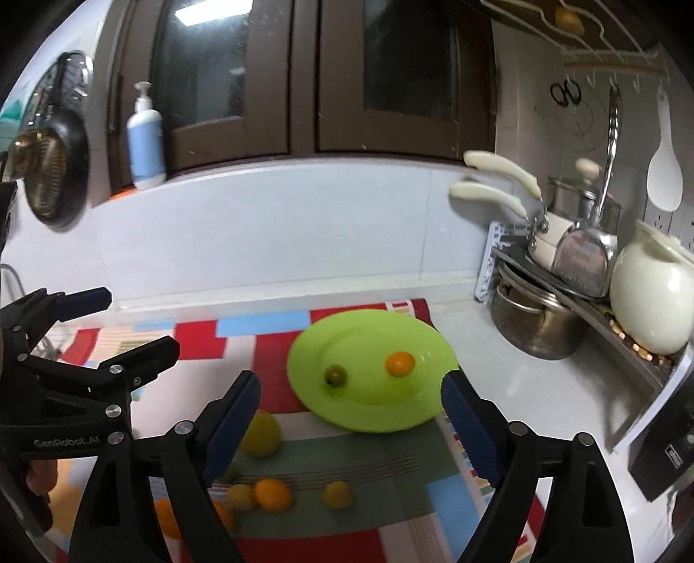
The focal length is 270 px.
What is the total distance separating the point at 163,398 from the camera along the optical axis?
0.904ft

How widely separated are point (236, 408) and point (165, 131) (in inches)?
19.15

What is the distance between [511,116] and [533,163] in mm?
102

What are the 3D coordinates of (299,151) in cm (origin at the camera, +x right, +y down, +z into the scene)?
(-8.5, -23.9, 38.6)

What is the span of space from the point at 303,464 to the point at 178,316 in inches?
13.21

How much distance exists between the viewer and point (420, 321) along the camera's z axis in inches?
15.81

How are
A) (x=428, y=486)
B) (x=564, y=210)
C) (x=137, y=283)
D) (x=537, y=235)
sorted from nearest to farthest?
(x=428, y=486) < (x=564, y=210) < (x=537, y=235) < (x=137, y=283)

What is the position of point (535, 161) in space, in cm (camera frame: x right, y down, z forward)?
(35.7, -26.4, 37.5)

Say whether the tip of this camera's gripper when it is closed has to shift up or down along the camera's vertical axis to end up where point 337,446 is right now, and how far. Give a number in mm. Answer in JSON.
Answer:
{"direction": "down", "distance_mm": 118}

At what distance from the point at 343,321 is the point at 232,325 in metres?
0.181

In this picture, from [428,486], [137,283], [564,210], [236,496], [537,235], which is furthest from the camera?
[137,283]

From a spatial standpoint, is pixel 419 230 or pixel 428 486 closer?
pixel 428 486

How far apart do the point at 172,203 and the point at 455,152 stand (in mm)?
499

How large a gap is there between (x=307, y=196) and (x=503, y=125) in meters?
0.413

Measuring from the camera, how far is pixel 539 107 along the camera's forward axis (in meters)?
0.304

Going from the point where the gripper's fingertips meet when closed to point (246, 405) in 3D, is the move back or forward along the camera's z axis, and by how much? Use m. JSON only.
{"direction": "back", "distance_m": 0.037}

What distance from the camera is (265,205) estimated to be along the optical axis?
14.17 inches

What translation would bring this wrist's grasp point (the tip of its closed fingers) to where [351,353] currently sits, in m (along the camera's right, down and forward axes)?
(-0.001, 0.041, 0.238)

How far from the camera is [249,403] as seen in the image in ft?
0.312

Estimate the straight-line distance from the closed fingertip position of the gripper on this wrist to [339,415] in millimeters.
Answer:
165

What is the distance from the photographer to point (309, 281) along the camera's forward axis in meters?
0.438

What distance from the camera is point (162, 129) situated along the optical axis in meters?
0.283

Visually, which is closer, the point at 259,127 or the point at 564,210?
the point at 564,210

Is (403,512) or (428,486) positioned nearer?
(403,512)

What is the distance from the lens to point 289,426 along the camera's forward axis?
0.266 m

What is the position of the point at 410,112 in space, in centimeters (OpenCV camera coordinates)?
(10.4, -32.6, 38.0)

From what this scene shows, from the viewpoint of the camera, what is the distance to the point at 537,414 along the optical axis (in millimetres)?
261
